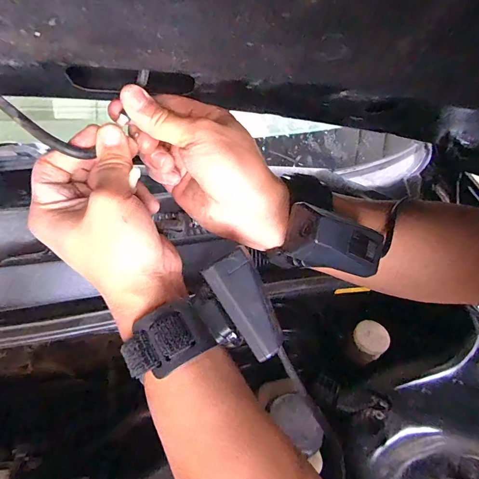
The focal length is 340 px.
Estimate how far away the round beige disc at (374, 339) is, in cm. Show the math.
Endpoints: (354, 328), (388, 348)
True size ≈ 5.4 cm
Size in pixels = √((388 − 354)² + (348 − 328)²) = 39 px
Distance = focal length × true size / size in pixels = 340 × 5.4 / 39 = 47.1 cm
